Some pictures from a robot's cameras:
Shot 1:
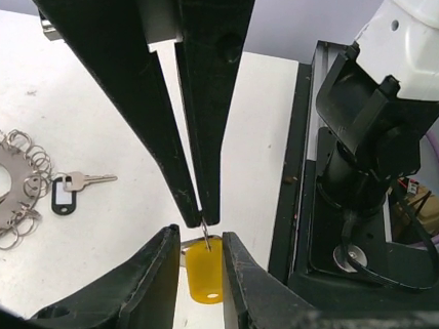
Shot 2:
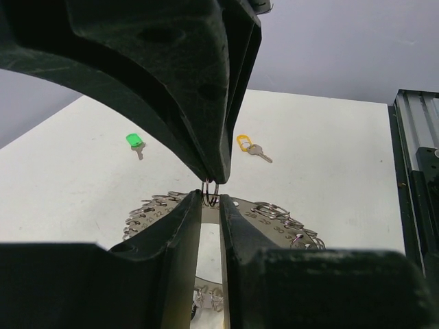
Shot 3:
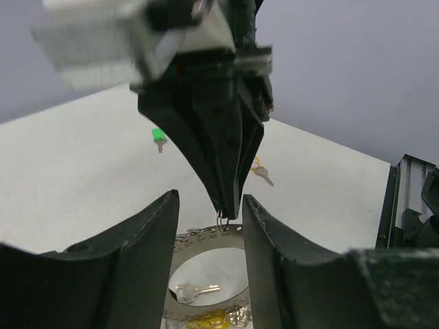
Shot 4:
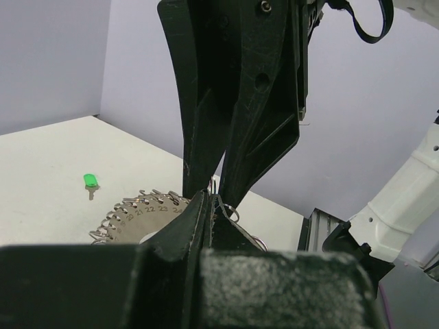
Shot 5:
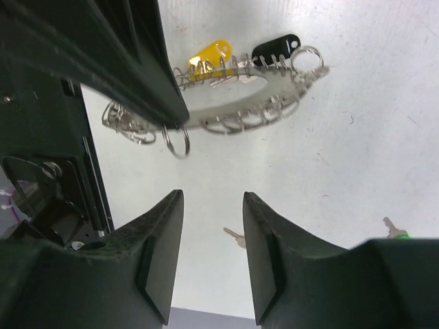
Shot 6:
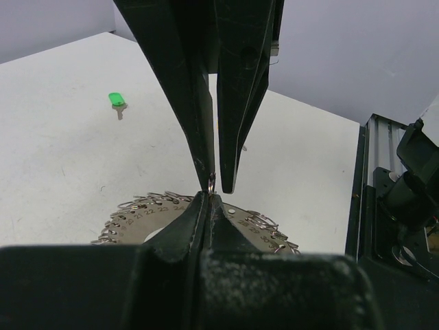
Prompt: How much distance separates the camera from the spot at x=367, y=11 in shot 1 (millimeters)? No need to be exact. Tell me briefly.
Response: It's 586 mm away.

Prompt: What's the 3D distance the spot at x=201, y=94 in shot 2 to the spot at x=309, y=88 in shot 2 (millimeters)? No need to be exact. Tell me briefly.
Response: Estimated: 621 mm.

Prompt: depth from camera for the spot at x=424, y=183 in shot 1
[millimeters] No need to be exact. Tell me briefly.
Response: Estimated at 449 mm.

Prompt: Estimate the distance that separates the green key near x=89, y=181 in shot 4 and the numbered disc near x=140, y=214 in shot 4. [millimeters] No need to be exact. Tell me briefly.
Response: Best guess: 429 mm.

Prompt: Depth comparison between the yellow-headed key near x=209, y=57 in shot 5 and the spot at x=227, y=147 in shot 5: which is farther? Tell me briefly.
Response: The spot at x=227, y=147 in shot 5 is further.

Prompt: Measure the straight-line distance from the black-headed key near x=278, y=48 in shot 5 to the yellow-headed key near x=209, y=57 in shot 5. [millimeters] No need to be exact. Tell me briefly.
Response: Roughly 70 mm in a straight line.

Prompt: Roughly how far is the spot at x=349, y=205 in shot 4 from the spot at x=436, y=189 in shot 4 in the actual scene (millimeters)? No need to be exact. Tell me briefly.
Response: They're about 378 mm apart.

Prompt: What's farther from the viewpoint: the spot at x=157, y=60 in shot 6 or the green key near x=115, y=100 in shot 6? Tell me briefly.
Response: The green key near x=115, y=100 in shot 6 is the farther one.

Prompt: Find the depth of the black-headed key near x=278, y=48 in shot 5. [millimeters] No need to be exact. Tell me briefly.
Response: Looks like 259 mm.

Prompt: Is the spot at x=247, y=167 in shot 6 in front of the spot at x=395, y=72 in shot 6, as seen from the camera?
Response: Yep.

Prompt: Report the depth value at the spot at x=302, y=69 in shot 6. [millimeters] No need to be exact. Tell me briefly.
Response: 628 mm, roughly.

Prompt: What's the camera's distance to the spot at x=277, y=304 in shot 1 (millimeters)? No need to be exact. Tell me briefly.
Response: Approximately 79 mm.

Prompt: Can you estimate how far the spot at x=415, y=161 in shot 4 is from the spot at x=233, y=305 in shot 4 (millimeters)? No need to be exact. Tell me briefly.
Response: Roughly 406 mm.

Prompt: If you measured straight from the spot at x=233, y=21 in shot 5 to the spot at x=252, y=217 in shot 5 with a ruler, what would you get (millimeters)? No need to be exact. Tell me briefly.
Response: It's about 217 mm.

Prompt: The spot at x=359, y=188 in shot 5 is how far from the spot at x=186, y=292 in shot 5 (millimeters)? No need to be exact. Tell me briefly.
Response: I get 371 mm.

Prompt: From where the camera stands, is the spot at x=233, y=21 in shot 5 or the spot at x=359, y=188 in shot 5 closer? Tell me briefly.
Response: That's the spot at x=233, y=21 in shot 5.

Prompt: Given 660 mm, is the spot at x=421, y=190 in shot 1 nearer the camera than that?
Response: Yep.

